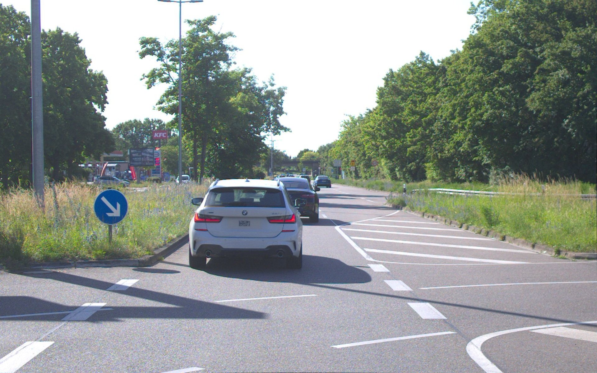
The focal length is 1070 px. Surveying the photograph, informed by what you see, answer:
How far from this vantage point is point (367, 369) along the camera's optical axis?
8373 millimetres

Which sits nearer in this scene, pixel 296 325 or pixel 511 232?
pixel 296 325

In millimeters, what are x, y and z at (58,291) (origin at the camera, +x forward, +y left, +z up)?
(13772, 3075, -1398)

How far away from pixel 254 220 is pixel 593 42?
163ft

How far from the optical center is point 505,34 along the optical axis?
73127 mm

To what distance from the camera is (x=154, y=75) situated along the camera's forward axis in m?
62.0

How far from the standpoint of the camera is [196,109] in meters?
63.2

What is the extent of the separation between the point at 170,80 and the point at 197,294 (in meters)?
51.7

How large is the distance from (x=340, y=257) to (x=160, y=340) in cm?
1022

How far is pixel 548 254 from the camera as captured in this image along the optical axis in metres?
21.1

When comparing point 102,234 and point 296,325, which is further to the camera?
point 102,234

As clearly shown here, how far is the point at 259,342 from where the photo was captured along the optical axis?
9.58m

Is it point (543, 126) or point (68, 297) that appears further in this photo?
point (543, 126)

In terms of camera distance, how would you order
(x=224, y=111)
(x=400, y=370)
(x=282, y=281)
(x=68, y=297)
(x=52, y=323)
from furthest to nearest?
(x=224, y=111), (x=282, y=281), (x=68, y=297), (x=52, y=323), (x=400, y=370)

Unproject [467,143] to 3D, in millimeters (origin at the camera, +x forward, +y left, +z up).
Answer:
(73933, -11867, 2692)

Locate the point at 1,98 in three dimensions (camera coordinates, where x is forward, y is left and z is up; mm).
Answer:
(72520, 20104, 5716)

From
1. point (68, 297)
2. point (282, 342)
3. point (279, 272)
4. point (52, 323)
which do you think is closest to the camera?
point (282, 342)

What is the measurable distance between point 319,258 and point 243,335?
949 centimetres

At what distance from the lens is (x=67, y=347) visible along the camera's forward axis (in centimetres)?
922

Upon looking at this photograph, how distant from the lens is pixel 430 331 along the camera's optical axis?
10.4 metres

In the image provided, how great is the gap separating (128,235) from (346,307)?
320 inches

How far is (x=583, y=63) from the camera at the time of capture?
64.9 m

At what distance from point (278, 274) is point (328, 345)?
6.87 m
